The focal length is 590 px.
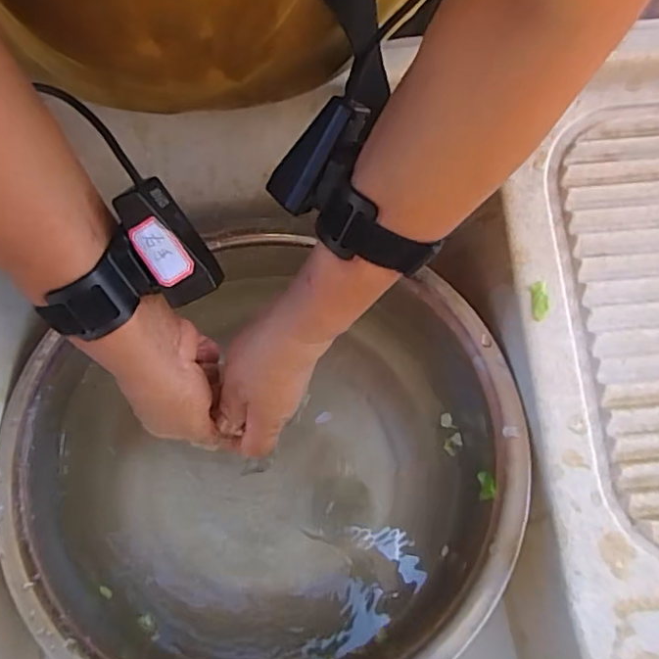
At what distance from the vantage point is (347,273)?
1.032 ft

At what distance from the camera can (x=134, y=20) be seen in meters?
0.264

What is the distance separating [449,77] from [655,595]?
31.5 cm

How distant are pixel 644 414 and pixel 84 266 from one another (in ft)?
1.125

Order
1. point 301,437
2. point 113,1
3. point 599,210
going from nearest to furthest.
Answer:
point 113,1, point 599,210, point 301,437

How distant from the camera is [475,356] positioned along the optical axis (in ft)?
1.363

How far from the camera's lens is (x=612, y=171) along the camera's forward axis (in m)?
0.409

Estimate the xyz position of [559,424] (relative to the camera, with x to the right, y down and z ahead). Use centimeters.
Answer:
(14.1, 5.9, 37.3)

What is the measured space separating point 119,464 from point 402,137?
0.312 meters

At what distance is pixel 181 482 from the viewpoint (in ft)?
1.397

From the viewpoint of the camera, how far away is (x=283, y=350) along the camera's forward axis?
0.351 meters

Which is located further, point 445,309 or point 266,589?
point 445,309

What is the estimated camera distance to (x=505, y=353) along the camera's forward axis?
0.410 m

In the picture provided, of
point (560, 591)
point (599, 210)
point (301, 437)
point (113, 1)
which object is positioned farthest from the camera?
point (301, 437)

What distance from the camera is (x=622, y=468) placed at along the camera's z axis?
37.2 centimetres

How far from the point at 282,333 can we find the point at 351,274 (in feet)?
0.200

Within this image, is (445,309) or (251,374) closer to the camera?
(251,374)

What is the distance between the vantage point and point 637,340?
386mm

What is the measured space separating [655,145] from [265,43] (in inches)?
11.27

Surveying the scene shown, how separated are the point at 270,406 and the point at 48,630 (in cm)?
18.1

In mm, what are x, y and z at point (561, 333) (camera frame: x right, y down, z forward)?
(148, 3, 387)

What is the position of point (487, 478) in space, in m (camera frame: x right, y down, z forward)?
(0.100, 0.095, 0.384)
